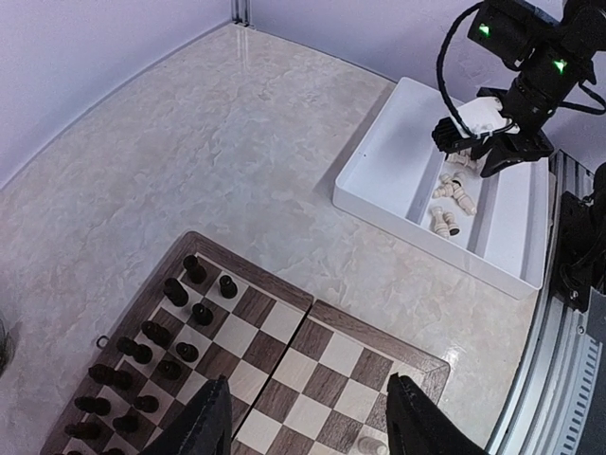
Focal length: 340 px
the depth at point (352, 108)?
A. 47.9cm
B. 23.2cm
A

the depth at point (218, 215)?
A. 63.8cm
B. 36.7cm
B

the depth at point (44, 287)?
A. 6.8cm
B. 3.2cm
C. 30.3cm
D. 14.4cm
C

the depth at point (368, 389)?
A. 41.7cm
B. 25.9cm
B

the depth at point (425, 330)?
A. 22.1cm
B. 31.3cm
B

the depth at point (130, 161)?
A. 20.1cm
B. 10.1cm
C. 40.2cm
C

